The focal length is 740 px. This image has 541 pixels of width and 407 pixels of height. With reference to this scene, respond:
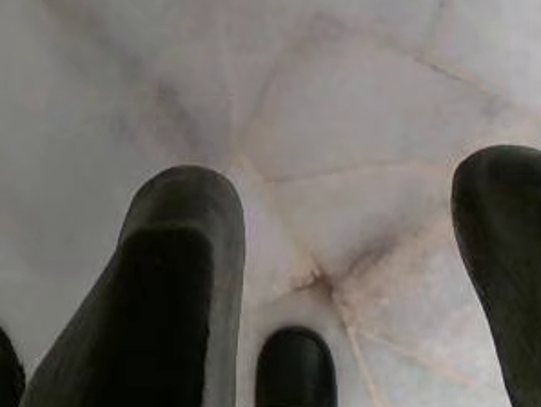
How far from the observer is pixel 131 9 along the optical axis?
0.671 m

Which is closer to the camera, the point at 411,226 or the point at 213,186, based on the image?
the point at 213,186

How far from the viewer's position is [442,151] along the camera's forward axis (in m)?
0.649

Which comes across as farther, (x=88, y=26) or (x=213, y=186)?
(x=88, y=26)

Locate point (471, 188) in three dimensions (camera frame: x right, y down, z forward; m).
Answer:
(0.027, -0.002, 0.098)

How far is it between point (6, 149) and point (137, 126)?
12.5cm

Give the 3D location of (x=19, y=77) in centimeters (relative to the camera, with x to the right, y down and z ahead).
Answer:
(-23.4, -11.8, 67.9)

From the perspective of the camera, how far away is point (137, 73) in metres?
0.671

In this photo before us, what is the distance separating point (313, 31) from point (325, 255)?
0.659 feet

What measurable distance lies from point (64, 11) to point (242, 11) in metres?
0.166

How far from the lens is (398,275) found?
65.0cm

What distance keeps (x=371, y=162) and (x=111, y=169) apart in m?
0.236

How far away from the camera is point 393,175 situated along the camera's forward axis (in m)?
0.652

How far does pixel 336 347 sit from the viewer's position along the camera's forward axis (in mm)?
654

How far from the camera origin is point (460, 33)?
0.648 metres

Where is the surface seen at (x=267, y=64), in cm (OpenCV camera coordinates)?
(-0.2, -12.6, 66.1)

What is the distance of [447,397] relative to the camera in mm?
644

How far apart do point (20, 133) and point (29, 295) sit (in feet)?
0.488

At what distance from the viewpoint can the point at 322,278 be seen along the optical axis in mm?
656

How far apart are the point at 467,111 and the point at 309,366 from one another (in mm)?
262
